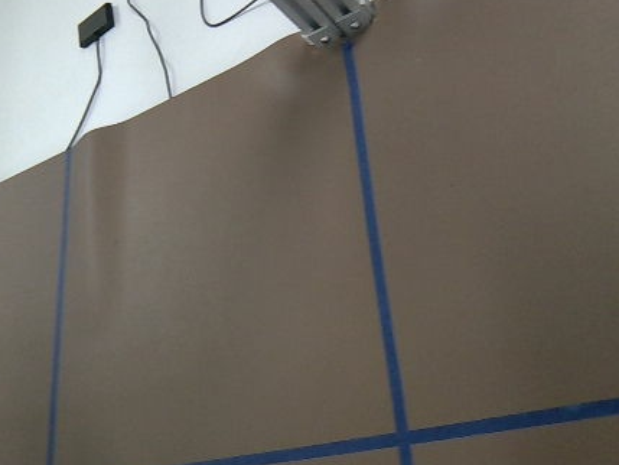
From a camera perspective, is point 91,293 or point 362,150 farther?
point 91,293

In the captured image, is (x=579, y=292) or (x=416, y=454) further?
(x=416, y=454)

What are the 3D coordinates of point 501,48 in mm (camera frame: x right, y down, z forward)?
(159, -152, 550)

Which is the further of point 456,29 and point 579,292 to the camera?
point 456,29

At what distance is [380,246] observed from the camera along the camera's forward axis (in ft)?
1.842

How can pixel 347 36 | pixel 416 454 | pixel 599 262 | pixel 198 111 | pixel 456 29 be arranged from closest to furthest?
pixel 599 262 < pixel 416 454 < pixel 456 29 < pixel 347 36 < pixel 198 111

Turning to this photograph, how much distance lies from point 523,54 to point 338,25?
0.175 m

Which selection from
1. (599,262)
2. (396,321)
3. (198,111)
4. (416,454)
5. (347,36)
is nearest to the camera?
(599,262)

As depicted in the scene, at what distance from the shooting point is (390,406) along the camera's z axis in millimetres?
519

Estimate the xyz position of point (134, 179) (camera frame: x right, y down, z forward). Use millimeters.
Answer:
(-199, -60, 754)

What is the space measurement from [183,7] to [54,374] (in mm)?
548

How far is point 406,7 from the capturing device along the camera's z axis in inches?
24.15

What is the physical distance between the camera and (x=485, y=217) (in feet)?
1.703

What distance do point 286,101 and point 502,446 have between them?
375mm

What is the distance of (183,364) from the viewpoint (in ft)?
2.105

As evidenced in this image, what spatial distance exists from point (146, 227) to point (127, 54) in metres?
0.407

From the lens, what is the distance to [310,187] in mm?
617

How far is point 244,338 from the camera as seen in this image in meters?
0.611

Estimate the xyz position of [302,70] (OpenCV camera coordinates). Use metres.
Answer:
(-0.007, -0.162, 0.662)

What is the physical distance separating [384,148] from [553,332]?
21.3 centimetres

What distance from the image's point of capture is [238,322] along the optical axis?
0.620 m

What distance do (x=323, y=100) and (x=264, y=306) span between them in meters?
0.204

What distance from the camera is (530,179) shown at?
0.508 meters
